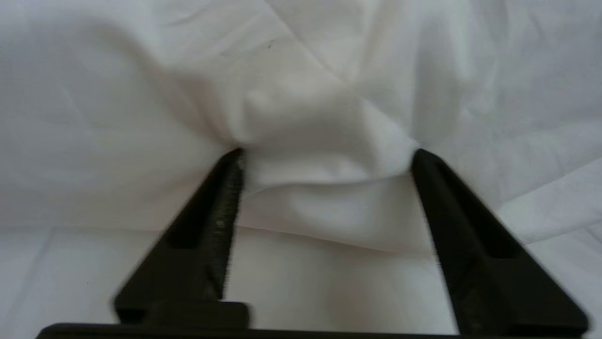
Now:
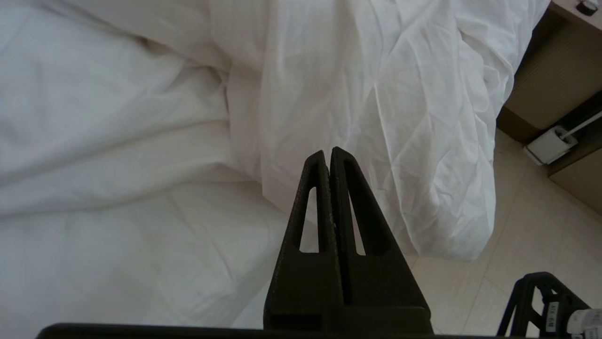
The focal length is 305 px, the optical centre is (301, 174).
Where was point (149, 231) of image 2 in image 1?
[575, 268]
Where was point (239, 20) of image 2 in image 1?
out of view
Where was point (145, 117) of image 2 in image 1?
out of view
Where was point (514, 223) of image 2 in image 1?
out of view
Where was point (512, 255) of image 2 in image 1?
out of view
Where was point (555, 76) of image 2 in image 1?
out of view
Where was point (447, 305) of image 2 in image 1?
out of view
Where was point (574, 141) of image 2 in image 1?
out of view
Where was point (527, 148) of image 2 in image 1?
out of view
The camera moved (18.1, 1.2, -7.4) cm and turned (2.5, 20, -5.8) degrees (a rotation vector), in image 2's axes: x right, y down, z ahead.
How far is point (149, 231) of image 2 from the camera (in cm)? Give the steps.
Match in image 1: (575, 268)
Lens distortion: small
Corrected for the turn = (575, 268) rotated by (-2.5, -20, 5.8) degrees = (418, 280)
Parallax in x = 418 - 149 = 269 px
Pixels from centre = 418 - 301 = 117 px
Depth = (focal length * move right - pixels from centre * move ahead) / parallax = (305 * 18.1 - 117 * (-7.4)) / 269 = (5520.5 - (-865.8)) / 269 = 6386.3 / 269 = 23.7 cm
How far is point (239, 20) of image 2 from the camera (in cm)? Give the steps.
Match in image 1: out of view, so can't triangulate
Depth ≈ 16.2 cm
